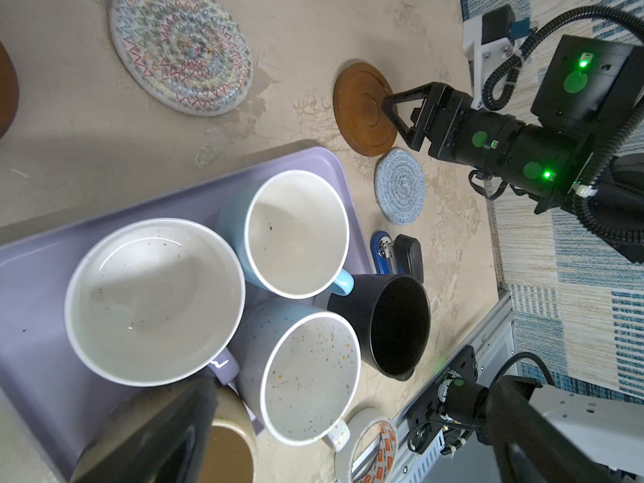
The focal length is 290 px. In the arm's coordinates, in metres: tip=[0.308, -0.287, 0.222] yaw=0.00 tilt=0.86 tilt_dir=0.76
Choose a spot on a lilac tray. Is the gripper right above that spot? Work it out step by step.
Lilac tray: pixel (11, 286)
Going straight down, the gripper lands at: (221, 329)
Offset right in the picture: about -0.105 m
Offset up in the picture: about 0.028 m
Picture right, in the arm's axes = (cos(yaw), sin(yaw)) = (cos(0.00), sin(0.00)) = (1.000, 0.000)
Picture up, in the arm's axes = (-sin(yaw), cos(yaw)) = (0.000, 1.000)
Move = offset right * picture right + offset up * picture up = -0.105 * (1.000, 0.000) + 0.028 * (0.000, 1.000) = (-0.105, 0.028) m
Target = tip + move = (0.308, -0.287) + (-0.105, 0.028) = (0.203, -0.259) m
Distance to move = sqrt((-0.105)^2 + 0.028^2) = 0.109 m
Lined up (within 0.02 m)? 0.109 >= 0.02, so no
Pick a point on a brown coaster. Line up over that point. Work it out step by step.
Brown coaster: pixel (362, 88)
Going straight down, the gripper lands at: (221, 329)
Offset right in the picture: about 0.179 m
Offset up in the picture: about 0.245 m
Picture right, in the arm's axes = (cos(yaw), sin(yaw)) = (cos(0.00), sin(0.00)) = (1.000, 0.000)
Picture up, in the arm's axes = (-sin(yaw), cos(yaw)) = (0.000, 1.000)
Move = offset right * picture right + offset up * picture up = 0.179 * (1.000, 0.000) + 0.245 * (0.000, 1.000) = (0.179, 0.245) m
Target = tip + move = (0.308, -0.287) + (0.179, 0.245) = (0.487, -0.042) m
Distance to move = sqrt(0.179^2 + 0.245^2) = 0.303 m
Already lined up (within 0.02 m)? 0.303 >= 0.02, so no
